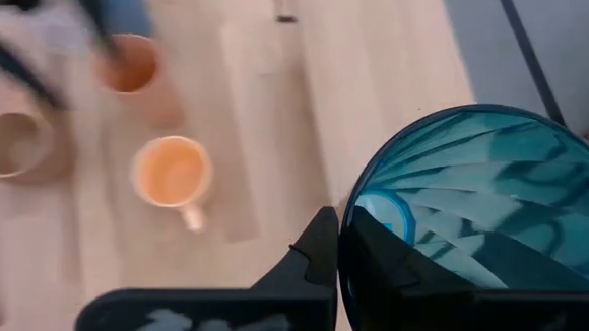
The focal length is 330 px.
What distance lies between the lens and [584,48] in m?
1.541

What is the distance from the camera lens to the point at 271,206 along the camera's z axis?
1.573 feet

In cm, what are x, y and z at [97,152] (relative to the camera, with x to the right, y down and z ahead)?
(-28.1, -1.8, 47.8)

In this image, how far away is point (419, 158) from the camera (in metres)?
0.133

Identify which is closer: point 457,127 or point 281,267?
point 281,267

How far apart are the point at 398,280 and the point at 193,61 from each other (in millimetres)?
532

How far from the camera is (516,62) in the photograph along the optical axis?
149.7 cm

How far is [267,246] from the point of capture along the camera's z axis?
466 mm

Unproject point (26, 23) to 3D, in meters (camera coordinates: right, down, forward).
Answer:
(-0.412, -0.218, 0.518)

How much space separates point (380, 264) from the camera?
0.066m

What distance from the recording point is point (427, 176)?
0.442 feet

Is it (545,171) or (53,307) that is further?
(53,307)

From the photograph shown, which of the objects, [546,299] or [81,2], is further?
[81,2]

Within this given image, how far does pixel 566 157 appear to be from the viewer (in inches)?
4.80

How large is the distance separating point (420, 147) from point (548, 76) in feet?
6.012

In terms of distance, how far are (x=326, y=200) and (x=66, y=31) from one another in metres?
0.480

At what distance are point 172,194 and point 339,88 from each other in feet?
0.891

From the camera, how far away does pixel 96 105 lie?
49.5 cm

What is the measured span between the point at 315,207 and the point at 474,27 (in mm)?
1518

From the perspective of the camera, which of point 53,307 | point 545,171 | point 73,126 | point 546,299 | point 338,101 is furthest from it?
point 73,126

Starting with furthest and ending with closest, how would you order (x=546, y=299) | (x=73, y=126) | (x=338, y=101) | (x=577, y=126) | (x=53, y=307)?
(x=577, y=126) → (x=73, y=126) → (x=53, y=307) → (x=338, y=101) → (x=546, y=299)

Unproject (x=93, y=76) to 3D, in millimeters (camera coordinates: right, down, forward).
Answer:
(-304, -135, 505)

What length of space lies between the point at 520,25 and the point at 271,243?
176.6 centimetres
